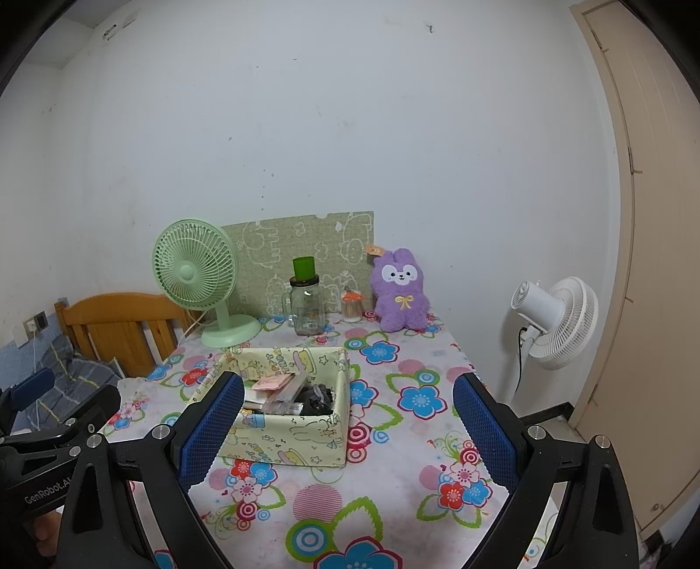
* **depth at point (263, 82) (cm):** 55.4
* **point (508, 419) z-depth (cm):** 7.3
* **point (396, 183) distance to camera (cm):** 67.7
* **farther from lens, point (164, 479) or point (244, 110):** point (244, 110)
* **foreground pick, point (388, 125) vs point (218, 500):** point (218, 500)
